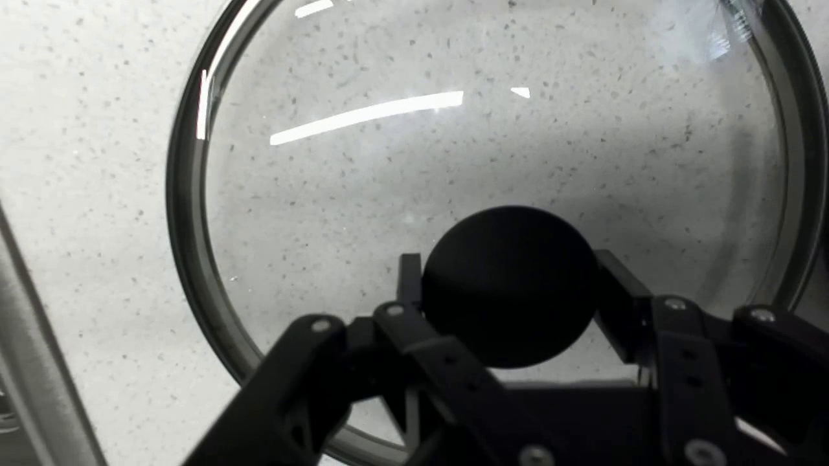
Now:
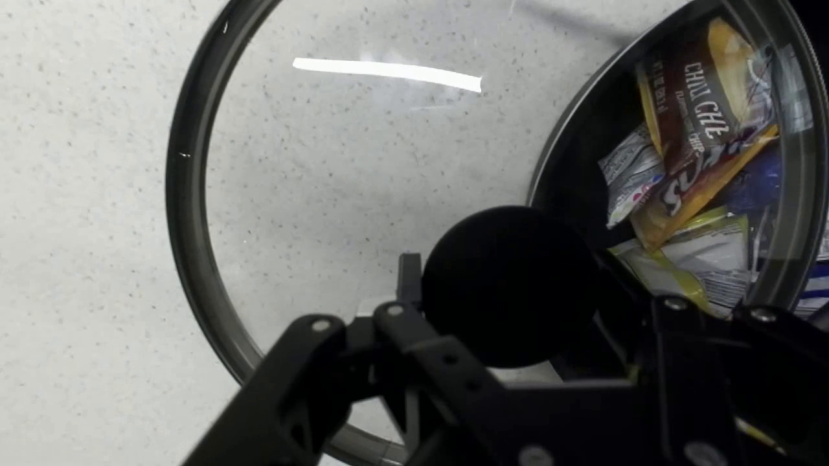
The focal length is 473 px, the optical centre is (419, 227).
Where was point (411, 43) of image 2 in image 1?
[612, 100]
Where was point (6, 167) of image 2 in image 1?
[216, 385]
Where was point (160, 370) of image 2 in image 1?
out of view
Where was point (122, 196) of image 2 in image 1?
hidden
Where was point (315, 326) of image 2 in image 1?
on the gripper
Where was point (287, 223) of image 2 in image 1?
hidden
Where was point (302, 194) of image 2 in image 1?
hidden
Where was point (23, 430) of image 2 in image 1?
out of view
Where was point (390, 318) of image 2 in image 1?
on the gripper
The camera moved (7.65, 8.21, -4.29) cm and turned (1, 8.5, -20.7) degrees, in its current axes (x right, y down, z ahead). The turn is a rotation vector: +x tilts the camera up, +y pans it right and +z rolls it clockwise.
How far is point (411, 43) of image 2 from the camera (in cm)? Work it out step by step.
Same point in image 1: (612, 100)
Lens distortion: small
With the camera's turn undone = (612, 100) rotated by (-1, -8.5, 20.7) degrees = (564, 175)
Disparity in x = 564 - 411 = 153 px
Pixels from centre = 564 - 419 = 145 px
Depth = (focal length * move right - pixels from centre * move ahead) / disparity = (473 * 7.65 - 145 * (-4.29)) / 153 = (3618.45 - (-622.05)) / 153 = 4240.5 / 153 = 27.7 cm
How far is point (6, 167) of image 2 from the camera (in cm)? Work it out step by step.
Same point in image 1: (216, 385)
Lens distortion: small
With the camera's turn undone = (216, 385) rotated by (-1, -8.5, 20.7) degrees = (76, 305)
Disparity in y = 305 - 167 = 138 px
Pixels from centre = 305 - 227 = 78 px
Depth = (focal length * move down - pixels from centre * move ahead) / disparity = (473 * 8.21 - 78 * (-4.29)) / 138 = (3883.33 - (-334.62)) / 138 = 4217.95 / 138 = 30.6 cm
